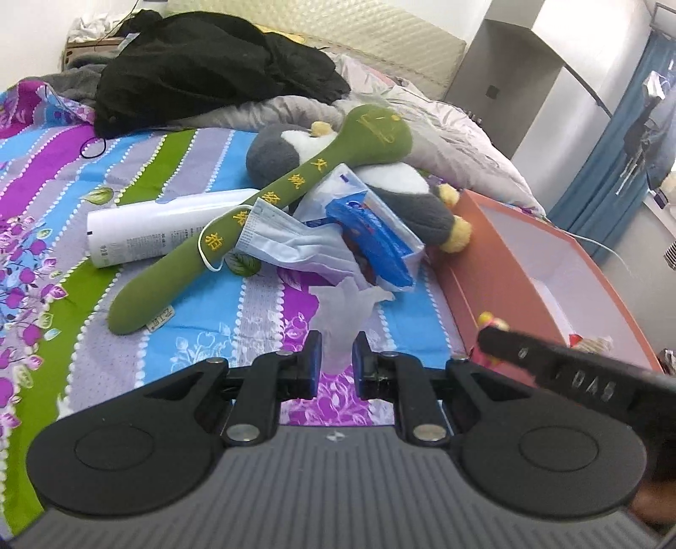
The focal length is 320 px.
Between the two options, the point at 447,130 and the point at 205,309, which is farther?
the point at 447,130

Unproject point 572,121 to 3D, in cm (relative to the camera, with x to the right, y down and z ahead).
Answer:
(160.3, -99.0, 154.5)

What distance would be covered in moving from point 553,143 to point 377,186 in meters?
2.056

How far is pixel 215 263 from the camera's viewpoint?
0.909 ft

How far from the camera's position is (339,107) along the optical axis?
1.947 ft

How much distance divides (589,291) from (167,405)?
63.6cm

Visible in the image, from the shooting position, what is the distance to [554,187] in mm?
1955

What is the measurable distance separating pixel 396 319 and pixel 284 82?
19.95 inches

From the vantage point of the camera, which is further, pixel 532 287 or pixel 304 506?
pixel 532 287

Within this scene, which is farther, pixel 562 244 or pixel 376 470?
pixel 562 244

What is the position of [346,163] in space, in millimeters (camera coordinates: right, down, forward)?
(10, -124, 368)

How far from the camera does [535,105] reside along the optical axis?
151.6cm

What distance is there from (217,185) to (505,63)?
2.244m

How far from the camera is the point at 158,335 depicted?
236mm

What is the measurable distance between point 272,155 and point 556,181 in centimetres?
237.1

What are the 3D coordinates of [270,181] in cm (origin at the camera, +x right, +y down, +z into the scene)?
(-8.5, -10.7, 38.3)

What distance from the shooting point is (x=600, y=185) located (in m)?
1.710

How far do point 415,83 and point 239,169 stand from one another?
173.5 centimetres

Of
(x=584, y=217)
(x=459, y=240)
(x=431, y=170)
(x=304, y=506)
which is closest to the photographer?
(x=304, y=506)

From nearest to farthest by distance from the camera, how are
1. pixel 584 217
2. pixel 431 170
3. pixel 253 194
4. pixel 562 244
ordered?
pixel 253 194 → pixel 562 244 → pixel 431 170 → pixel 584 217

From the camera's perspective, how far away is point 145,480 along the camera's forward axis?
3.9 cm

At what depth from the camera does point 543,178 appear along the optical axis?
1882 millimetres

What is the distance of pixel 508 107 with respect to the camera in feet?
5.727
